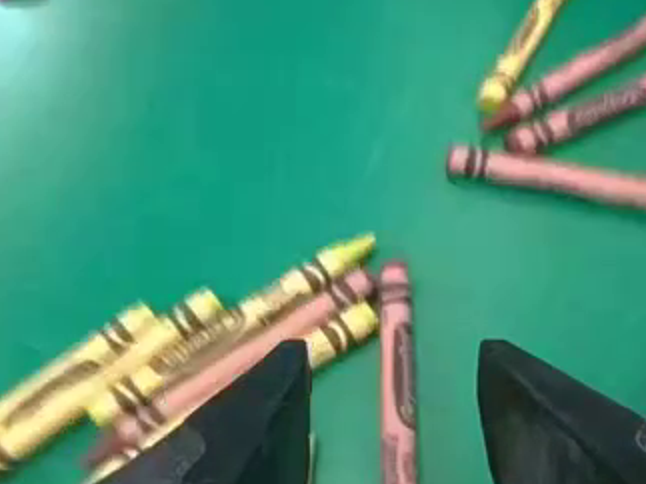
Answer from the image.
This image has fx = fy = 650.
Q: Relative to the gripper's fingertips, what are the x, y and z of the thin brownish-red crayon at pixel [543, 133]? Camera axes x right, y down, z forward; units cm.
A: (5.8, -6.0, 10.0)
